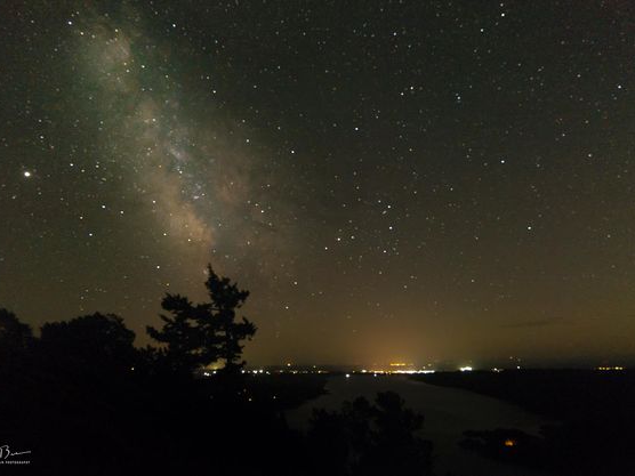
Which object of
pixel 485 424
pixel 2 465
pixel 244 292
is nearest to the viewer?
pixel 2 465

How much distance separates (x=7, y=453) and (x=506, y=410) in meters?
71.3

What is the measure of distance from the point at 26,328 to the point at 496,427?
5227cm

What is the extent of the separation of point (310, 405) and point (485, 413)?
85.3 feet

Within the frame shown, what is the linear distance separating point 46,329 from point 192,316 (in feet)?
43.7

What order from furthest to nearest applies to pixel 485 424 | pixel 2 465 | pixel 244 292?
1. pixel 485 424
2. pixel 244 292
3. pixel 2 465

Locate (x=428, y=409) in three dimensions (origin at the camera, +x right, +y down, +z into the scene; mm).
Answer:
(16457, 25562, 60687)

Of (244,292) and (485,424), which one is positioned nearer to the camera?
(244,292)

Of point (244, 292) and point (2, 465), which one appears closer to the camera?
point (2, 465)

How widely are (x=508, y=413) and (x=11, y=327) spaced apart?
64.6 meters

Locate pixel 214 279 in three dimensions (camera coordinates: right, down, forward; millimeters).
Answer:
(-6847, 2744, 26517)

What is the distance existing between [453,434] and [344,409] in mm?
25396

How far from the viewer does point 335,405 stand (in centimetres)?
5511

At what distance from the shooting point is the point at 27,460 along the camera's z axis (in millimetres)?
7927

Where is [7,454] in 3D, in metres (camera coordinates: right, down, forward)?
(-6.10, 4.27, 7.79)

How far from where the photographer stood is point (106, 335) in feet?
97.5

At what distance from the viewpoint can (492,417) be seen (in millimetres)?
56665

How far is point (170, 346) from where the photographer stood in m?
25.1

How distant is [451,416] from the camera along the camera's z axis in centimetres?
5598

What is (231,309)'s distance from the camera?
26.1m

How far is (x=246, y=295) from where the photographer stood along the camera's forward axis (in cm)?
2691

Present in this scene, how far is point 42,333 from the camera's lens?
2923 centimetres
